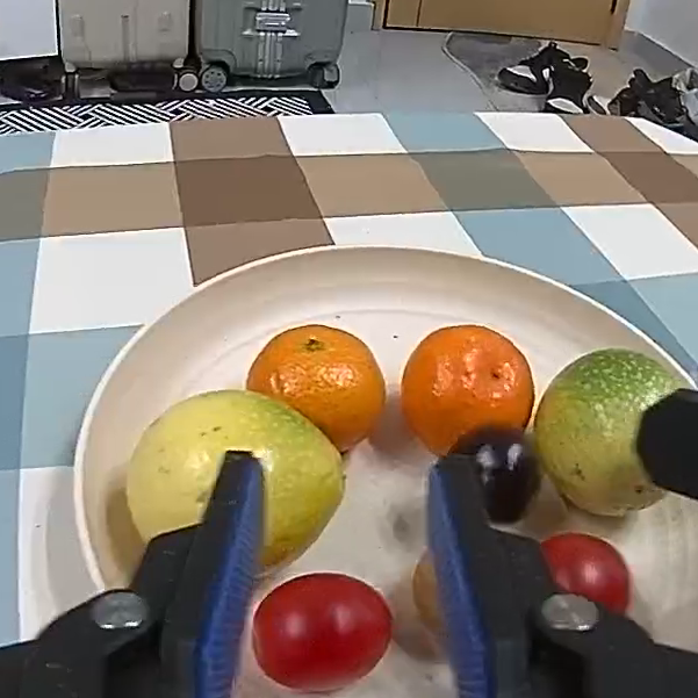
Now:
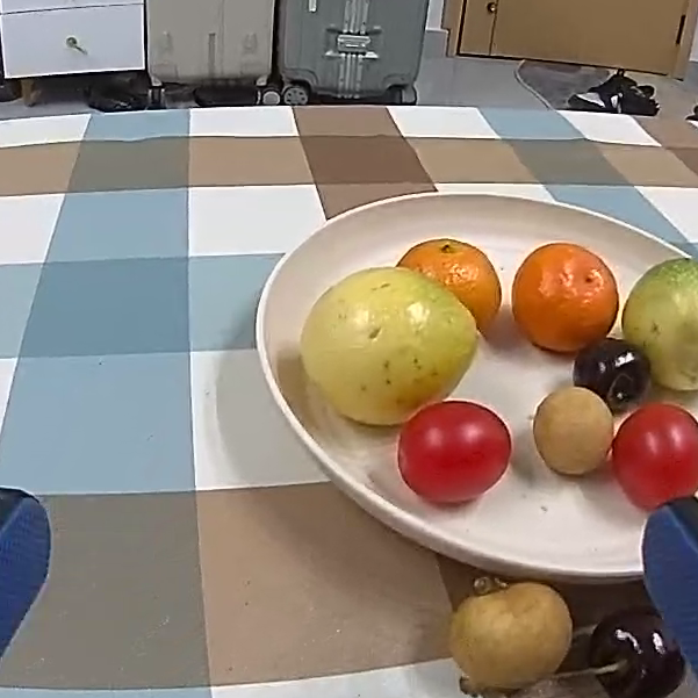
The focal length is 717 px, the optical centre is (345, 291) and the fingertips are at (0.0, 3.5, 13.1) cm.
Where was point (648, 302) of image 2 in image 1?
[570, 406]
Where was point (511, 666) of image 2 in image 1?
out of view
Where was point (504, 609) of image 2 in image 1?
out of view
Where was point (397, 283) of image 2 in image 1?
[232, 426]
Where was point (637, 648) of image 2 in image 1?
out of view
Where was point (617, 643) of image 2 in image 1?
out of view
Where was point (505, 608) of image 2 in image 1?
out of view
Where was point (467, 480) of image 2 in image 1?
[333, 672]
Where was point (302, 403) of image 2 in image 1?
[129, 566]
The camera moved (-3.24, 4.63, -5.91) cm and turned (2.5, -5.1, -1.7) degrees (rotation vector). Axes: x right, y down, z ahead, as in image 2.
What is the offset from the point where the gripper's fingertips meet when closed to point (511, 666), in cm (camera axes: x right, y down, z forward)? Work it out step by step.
In image 1: out of view, so can't triangulate
Depth by eye ≈ 17.2 cm
Right of the camera ≈ 4.5 cm
Down from the camera ≈ 10.2 cm
From the fingertips = (right, down, depth) - fingertips = (4.5, 10.2, 17.2) - (0.0, 3.5, 13.1) = (4.5, 6.7, 4.1) cm
Is that point where the fingertips would close? no
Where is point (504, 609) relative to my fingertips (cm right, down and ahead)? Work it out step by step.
In image 1: out of view, so can't triangulate
Depth by eye ≈ 17.9 cm
Right of the camera ≈ 4.4 cm
Down from the camera ≈ 8.7 cm
From the fingertips = (right, down, depth) - fingertips = (4.4, 8.7, 17.9) - (0.0, 3.5, 13.1) = (4.4, 5.2, 4.8) cm
Is that point where the fingertips would close? no
